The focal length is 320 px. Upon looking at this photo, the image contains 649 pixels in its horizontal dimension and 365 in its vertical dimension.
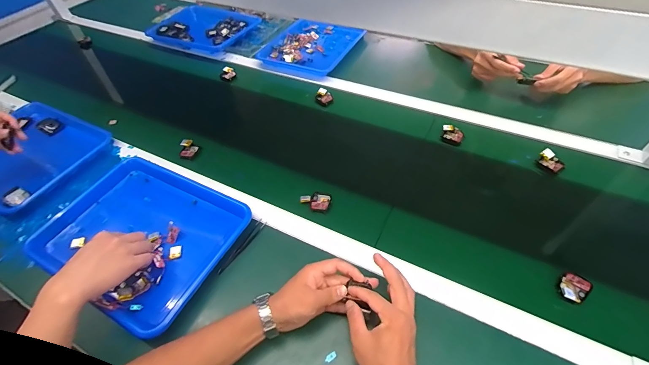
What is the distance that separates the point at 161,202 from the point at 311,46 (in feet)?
2.090

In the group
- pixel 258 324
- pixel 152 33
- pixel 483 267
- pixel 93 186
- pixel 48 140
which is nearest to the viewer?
pixel 258 324

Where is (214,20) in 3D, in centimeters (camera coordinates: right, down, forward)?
(-36.4, -53.8, 106.0)

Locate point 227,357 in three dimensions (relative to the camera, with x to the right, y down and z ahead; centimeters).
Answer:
(-12.4, 22.4, 40.9)

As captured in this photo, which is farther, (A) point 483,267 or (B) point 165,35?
(B) point 165,35

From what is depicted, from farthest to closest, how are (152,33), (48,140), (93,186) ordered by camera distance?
(152,33)
(48,140)
(93,186)

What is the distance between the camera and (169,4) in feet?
4.087

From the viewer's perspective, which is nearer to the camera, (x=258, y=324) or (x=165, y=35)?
(x=258, y=324)

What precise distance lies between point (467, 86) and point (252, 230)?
2.285ft

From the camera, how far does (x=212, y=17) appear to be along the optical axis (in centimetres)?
107.6

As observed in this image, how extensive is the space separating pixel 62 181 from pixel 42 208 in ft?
0.221

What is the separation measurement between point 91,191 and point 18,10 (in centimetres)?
153.2

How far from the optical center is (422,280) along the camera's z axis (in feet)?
1.639

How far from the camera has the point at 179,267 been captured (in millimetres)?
530

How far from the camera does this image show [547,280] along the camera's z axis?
493 mm

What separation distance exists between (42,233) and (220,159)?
0.330 m

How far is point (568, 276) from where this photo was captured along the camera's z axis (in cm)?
48.8

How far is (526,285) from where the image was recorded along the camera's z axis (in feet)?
1.650

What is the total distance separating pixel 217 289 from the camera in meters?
0.530

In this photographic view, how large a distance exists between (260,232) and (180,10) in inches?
38.12

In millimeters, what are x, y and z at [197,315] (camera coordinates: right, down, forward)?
(-200, 211, 505)

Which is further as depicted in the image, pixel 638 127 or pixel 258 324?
pixel 638 127

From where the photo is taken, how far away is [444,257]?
0.561m
